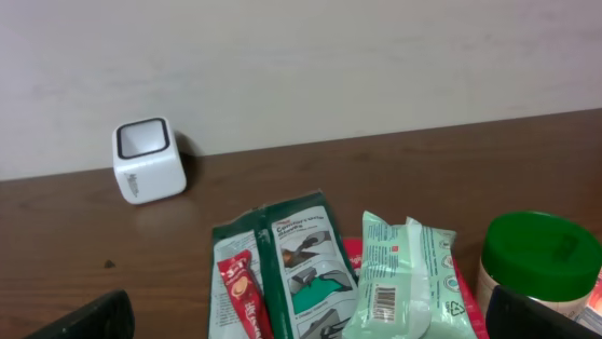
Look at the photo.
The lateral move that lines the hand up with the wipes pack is 2.7 in right.
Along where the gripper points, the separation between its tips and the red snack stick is 5.4 in.
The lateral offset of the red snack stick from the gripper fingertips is 1.7 in left.
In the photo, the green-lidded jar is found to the right of the gripper.
